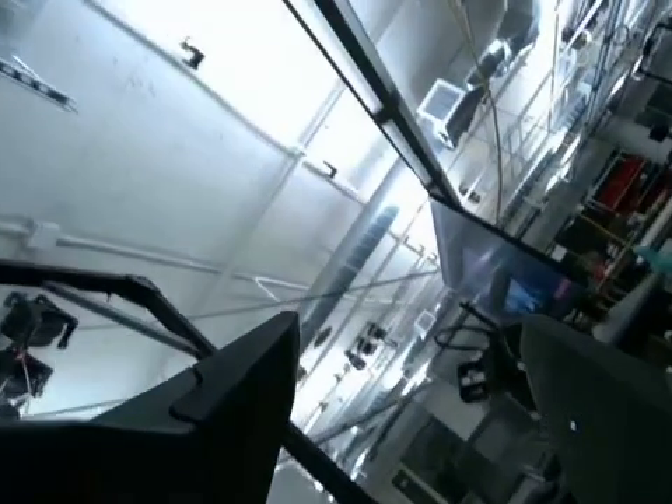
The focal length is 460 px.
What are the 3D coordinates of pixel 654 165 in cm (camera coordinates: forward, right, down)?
(455.3, 338.0, -91.5)

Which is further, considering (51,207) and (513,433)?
(51,207)

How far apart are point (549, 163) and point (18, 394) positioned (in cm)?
498.0

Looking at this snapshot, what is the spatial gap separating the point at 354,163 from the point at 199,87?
148.5 centimetres

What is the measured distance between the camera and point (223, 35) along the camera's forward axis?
7.543 ft

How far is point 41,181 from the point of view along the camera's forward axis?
2.06 metres

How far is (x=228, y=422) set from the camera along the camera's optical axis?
0.221ft

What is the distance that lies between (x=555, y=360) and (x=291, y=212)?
129.92 inches

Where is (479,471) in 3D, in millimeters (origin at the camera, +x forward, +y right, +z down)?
(1963, 639, 973)

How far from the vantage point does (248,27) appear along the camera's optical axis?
237.1 centimetres

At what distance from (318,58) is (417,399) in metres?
3.43

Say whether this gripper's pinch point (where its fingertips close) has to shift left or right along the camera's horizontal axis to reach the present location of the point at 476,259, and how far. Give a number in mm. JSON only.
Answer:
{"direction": "right", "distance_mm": 354}

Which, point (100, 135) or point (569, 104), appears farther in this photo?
point (569, 104)

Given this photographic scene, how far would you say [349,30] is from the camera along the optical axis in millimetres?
1863

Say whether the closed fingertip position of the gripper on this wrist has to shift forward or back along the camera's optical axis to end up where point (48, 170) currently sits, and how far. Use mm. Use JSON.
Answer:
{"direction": "forward", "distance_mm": 1956}

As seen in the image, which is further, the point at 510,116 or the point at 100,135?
the point at 510,116

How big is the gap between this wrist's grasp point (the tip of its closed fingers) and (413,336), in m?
4.92

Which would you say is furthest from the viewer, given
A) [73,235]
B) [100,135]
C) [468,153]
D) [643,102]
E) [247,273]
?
[643,102]

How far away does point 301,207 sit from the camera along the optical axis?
11.194 ft

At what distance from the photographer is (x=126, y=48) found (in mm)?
2027

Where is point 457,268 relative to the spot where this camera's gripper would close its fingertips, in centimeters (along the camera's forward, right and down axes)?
(113.1, 31.8, 2.6)

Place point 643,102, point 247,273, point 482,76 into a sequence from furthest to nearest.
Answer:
1. point 643,102
2. point 482,76
3. point 247,273

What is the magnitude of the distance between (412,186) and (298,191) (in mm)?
1202

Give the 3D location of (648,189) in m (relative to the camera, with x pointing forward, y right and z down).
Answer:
(4.531, 3.301, -0.658)

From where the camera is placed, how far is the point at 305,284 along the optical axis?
396.7 centimetres

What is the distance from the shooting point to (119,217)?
2.42m

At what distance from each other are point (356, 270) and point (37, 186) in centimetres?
249.7
